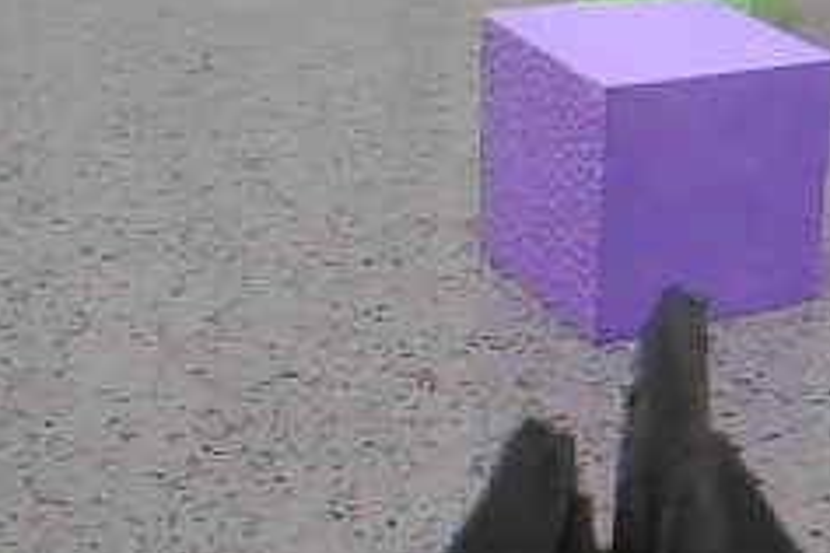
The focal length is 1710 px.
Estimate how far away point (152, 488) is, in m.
0.309
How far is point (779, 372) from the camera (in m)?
0.364
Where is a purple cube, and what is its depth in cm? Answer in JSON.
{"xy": [653, 127], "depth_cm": 36.0}
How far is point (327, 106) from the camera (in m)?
0.514
